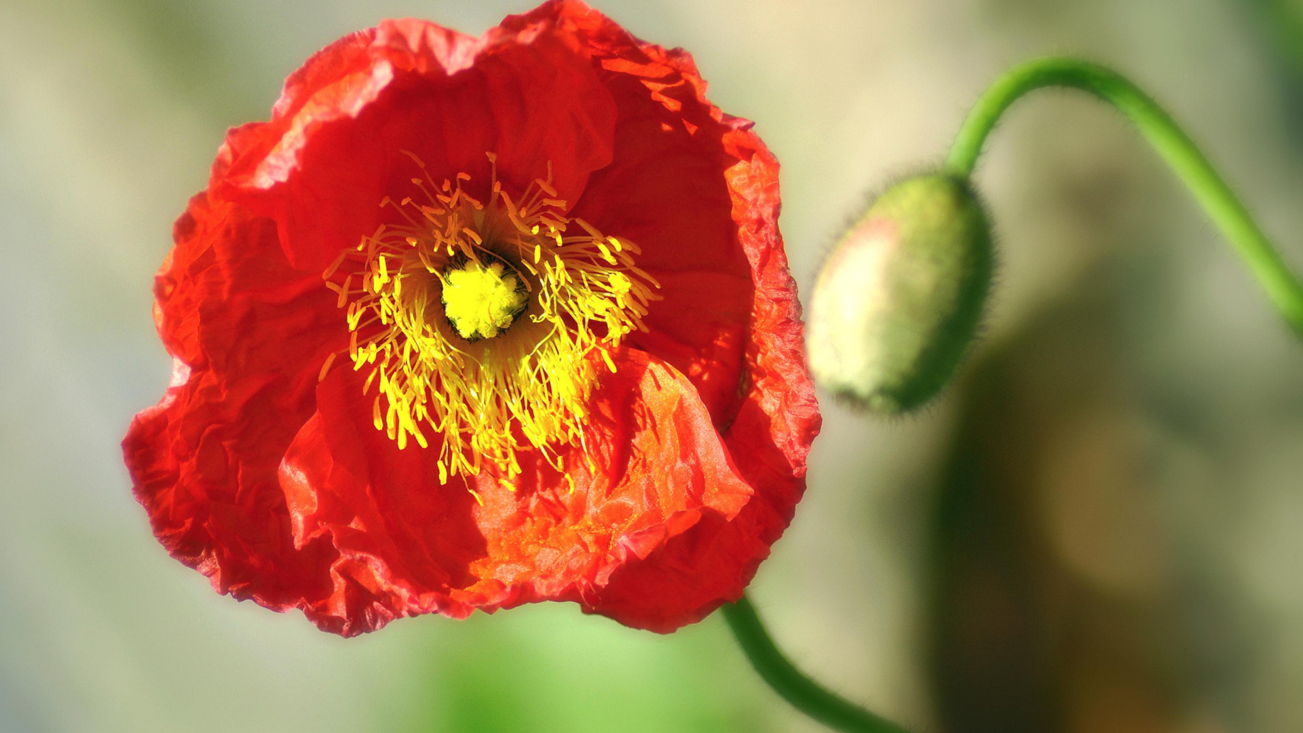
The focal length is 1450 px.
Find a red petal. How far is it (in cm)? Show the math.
Location: (749, 436)
Opposite edges: (695, 619), (777, 162)
Size in the image = sqrt((777 - 695)^2 + (619 - 162)^2) = 464 px
Real size ≈ 5.1 cm
Depth = focal length * real size / size in the image = 1450 * 5.1 / 464 = 15.9 cm
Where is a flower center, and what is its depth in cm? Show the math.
Location: (488, 321)
Opposite edges: (324, 366), (651, 279)
Size in the image = sqrt((651 - 324)^2 + (366 - 279)^2) = 338 px
Real size ≈ 4.1 cm
Depth = focal length * real size / size in the image = 1450 * 4.1 / 338 = 17.6 cm
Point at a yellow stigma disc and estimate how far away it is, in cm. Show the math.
Location: (482, 298)
Opposite edges: (443, 292), (525, 304)
Size in the image = sqrt((525 - 443)^2 + (304 - 292)^2) = 83 px
Real size ≈ 1.0 cm
Depth = focal length * real size / size in the image = 1450 * 1.0 / 83 = 17.5 cm
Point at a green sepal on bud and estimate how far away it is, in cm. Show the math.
Location: (900, 296)
Opposite edges: (854, 400), (955, 176)
Size in the image = sqrt((955 - 854)^2 + (400 - 176)^2) = 246 px
Real size ≈ 2.6 cm
Depth = focal length * real size / size in the image = 1450 * 2.6 / 246 = 15.3 cm
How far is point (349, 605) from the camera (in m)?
0.160
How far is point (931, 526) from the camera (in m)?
0.219
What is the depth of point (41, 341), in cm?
21.1
